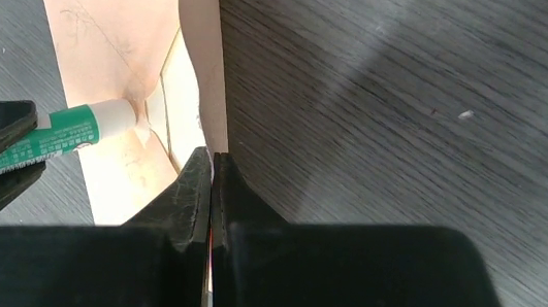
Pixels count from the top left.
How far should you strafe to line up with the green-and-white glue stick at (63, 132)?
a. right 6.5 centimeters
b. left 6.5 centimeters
b
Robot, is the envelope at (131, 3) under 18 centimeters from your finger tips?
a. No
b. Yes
b
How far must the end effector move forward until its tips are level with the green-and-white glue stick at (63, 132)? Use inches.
0.9 inches
